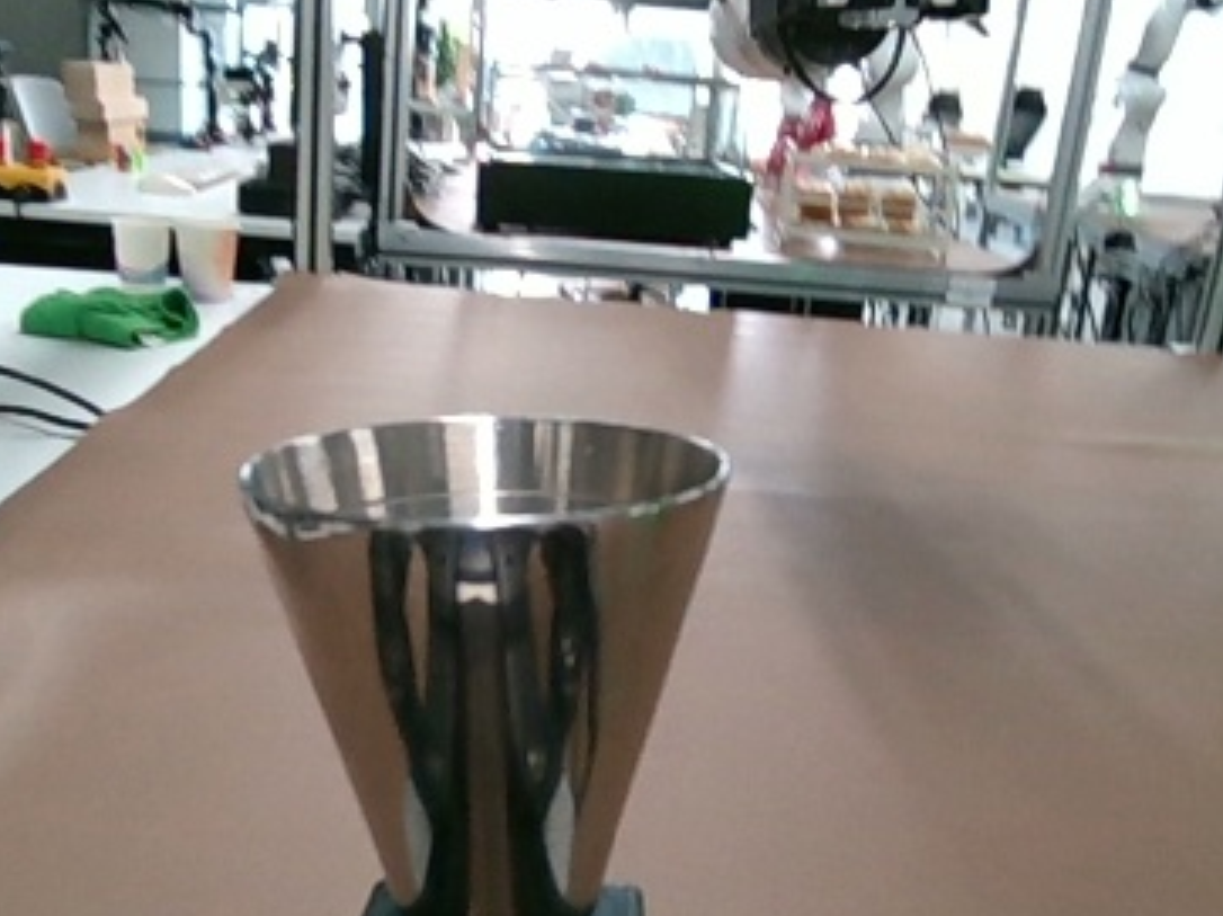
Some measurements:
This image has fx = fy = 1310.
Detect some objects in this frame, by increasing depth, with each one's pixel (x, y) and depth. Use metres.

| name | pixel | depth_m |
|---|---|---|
| green cloth | [109, 316] | 1.276 |
| paper cup | [204, 251] | 1.509 |
| paper cup | [140, 241] | 1.515 |
| black storage bin | [582, 197] | 2.239 |

